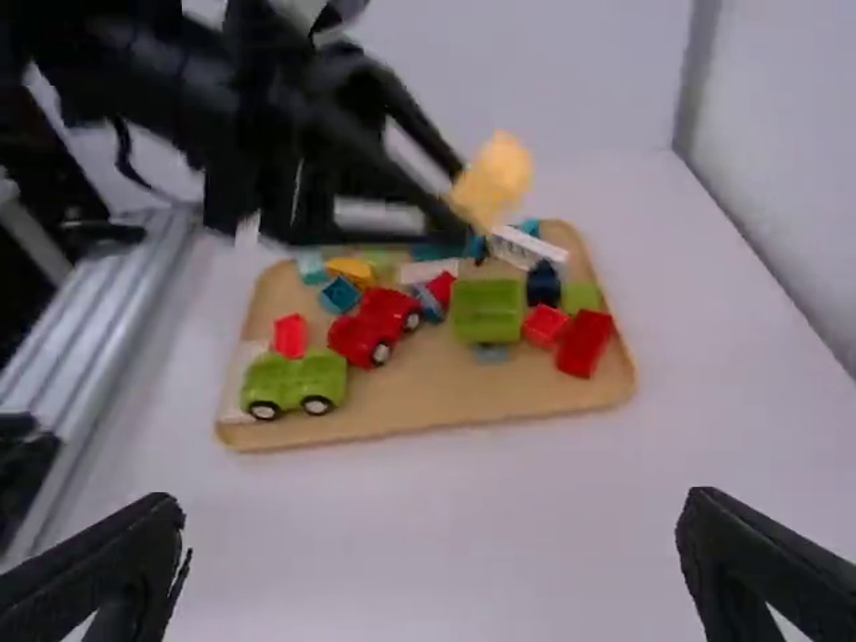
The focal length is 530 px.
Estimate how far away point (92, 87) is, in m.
0.220
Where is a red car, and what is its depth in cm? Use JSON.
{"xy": [376, 327], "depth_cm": 51.0}
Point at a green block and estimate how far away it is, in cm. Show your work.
Position in the image: (487, 310)
Endpoints: (450, 311), (526, 311)
Span in the image = 526 − 450 = 76 px
True span ≈ 7.0 cm
Distance from the camera = focal length × true span / span in the image = 530 × 7.0 / 76 = 48.8 cm
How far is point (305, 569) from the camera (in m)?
0.387
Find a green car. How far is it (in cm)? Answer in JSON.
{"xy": [297, 381], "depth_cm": 48.4}
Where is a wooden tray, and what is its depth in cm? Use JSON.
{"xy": [454, 407], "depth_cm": 46.3}
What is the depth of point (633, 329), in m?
0.498
